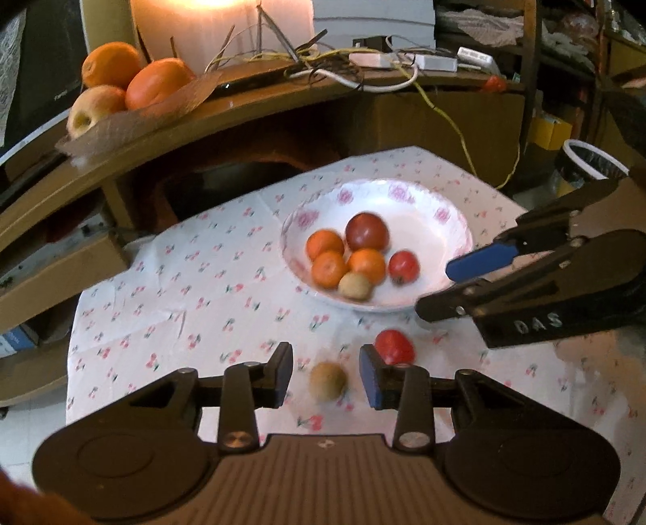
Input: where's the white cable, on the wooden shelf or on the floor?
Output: the white cable is on the wooden shelf.
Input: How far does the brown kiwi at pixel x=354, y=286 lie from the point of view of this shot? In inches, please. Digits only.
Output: 9.1
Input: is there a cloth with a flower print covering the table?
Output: yes, there is
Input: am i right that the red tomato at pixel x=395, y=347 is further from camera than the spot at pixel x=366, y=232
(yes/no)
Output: no
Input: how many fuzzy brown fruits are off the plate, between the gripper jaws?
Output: just one
